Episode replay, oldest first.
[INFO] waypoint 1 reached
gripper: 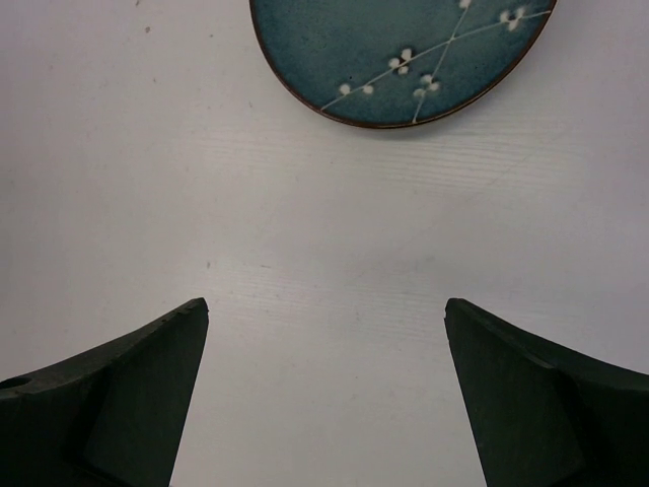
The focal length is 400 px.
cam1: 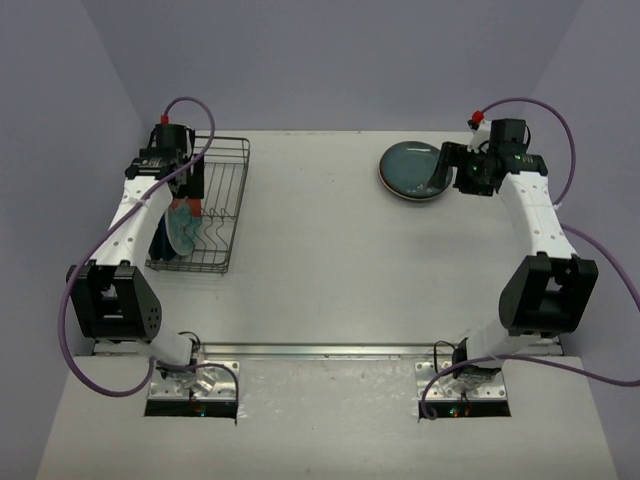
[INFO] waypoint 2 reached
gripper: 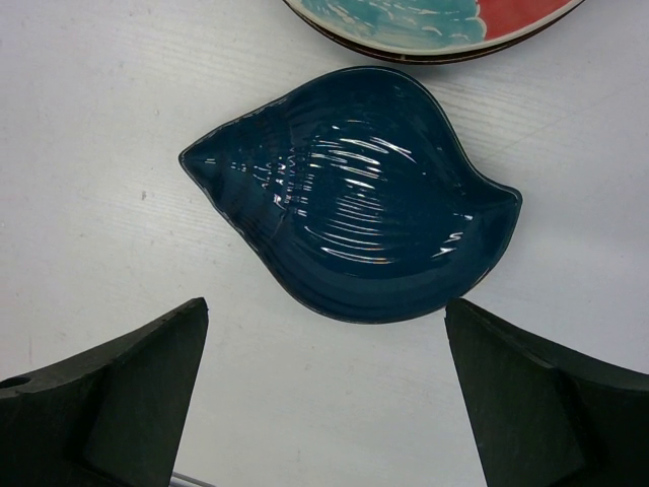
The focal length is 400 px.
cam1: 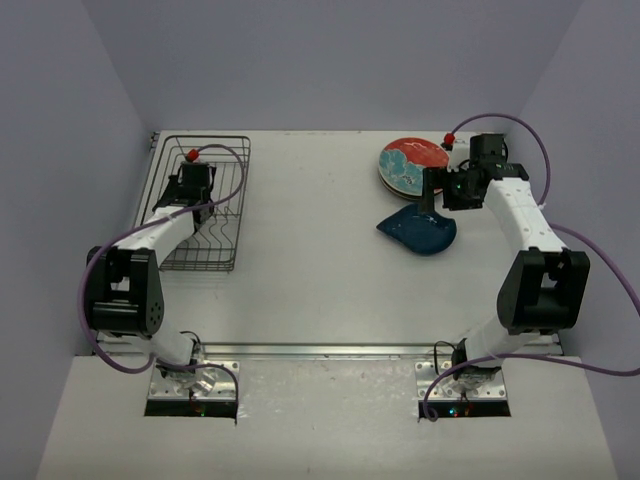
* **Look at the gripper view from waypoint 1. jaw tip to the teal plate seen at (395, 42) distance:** 9.1 in.
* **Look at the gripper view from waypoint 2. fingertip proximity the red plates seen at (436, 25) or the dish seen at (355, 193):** The dish.
